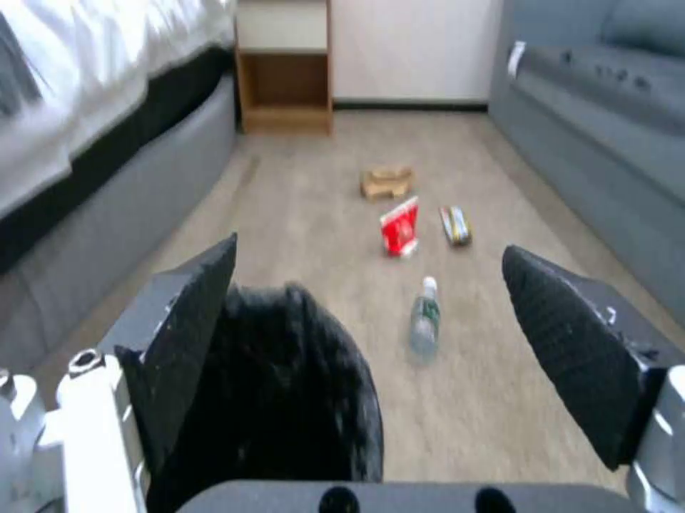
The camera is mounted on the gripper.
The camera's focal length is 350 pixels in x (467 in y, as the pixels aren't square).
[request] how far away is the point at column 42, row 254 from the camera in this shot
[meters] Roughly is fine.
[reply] 0.61 meters
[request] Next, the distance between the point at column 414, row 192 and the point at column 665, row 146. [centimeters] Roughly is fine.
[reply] 63 centimeters
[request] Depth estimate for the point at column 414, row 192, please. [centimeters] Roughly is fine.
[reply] 118 centimeters
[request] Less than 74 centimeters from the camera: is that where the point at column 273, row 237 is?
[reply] no
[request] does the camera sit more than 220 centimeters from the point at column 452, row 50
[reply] no
